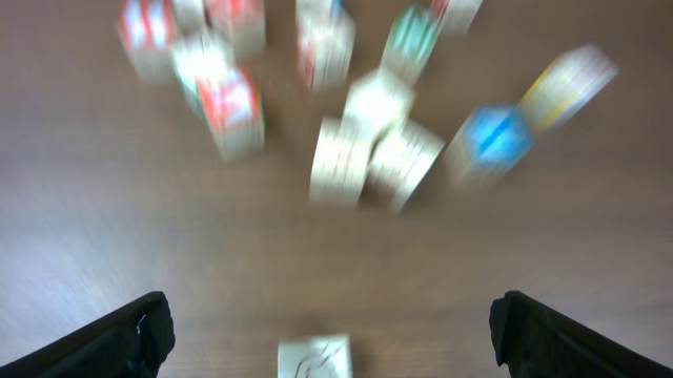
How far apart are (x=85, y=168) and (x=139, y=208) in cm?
4.5

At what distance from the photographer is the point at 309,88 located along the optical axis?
0.243 metres

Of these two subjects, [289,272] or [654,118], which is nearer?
[289,272]

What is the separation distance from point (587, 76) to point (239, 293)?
0.864 ft

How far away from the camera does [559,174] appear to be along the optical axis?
228mm

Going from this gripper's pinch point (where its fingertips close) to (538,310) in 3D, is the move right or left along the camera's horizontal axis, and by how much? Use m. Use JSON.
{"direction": "right", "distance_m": 0.049}

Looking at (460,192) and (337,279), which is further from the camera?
(460,192)

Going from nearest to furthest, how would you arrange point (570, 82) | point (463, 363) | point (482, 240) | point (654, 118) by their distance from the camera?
point (463, 363) → point (482, 240) → point (570, 82) → point (654, 118)

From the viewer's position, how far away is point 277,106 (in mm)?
233

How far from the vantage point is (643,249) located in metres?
0.209

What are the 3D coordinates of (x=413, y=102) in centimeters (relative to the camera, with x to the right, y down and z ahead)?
(5.5, -6.3, 24.4)

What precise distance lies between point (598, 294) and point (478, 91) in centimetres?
15.3

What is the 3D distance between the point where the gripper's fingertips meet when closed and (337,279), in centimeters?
9.2

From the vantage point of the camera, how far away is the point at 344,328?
0.575ft

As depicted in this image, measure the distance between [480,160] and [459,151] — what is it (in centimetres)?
1.9

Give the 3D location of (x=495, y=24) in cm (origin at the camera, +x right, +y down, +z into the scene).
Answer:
(13.6, -14.2, 29.0)

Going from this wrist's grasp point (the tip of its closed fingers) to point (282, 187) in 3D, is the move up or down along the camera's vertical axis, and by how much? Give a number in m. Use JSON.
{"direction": "up", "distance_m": 0.035}

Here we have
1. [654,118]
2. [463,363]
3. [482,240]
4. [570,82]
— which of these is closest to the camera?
[463,363]

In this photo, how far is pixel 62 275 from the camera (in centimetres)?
17.5

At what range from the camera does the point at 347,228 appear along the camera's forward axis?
19.9 centimetres

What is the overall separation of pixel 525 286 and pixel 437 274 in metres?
0.051

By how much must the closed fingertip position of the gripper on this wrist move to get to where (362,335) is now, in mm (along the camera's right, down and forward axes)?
(14, 41, 79)

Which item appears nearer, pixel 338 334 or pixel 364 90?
pixel 338 334

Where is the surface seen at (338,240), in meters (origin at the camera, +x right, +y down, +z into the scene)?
(0.001, 0.029, 0.195)

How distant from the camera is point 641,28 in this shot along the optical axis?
305 millimetres

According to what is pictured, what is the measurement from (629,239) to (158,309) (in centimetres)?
26.1

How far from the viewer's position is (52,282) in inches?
6.81
